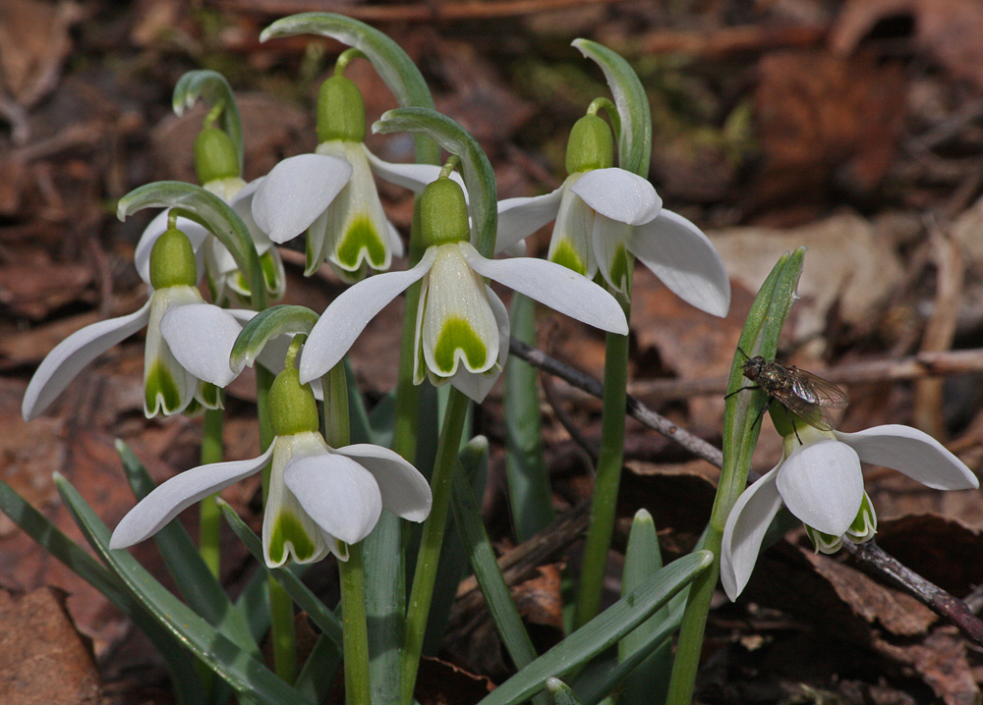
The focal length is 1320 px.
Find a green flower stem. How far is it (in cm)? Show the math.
Pixel: (607, 477)
Endpoints: (583, 624), (624, 300)
Apparent size = sqrt((624 - 583)**2 + (624 - 300)**2) = 327 px
Actual size ~ 3.6 cm
Depth = focal length * actual size / apparent size = 1320 * 3.6 / 327 = 14.5 cm
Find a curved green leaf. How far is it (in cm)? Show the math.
Pixel: (191, 566)
Endpoints: (116, 442), (258, 658)
Apparent size = sqrt((258 - 116)**2 + (658 - 442)**2) = 258 px
Actual size ~ 2.9 cm
Depth = focal length * actual size / apparent size = 1320 * 2.9 / 258 = 14.8 cm
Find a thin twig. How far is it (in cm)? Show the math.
Pixel: (633, 403)
Endpoints: (511, 342), (722, 460)
Apparent size = sqrt((722 - 511)**2 + (460 - 342)**2) = 242 px
Actual size ~ 2.8 cm
Depth = focal length * actual size / apparent size = 1320 * 2.8 / 242 = 15.3 cm
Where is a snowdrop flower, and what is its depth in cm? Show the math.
Pixel: (456, 303)
Endpoints: (312, 330), (609, 295)
Apparent size = sqrt((609 - 312)**2 + (330 - 295)**2) = 299 px
Actual size ~ 2.7 cm
Depth = focal length * actual size / apparent size = 1320 * 2.7 / 299 = 11.9 cm
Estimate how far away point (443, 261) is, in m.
0.12
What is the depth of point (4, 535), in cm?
18.5
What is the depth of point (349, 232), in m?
0.14
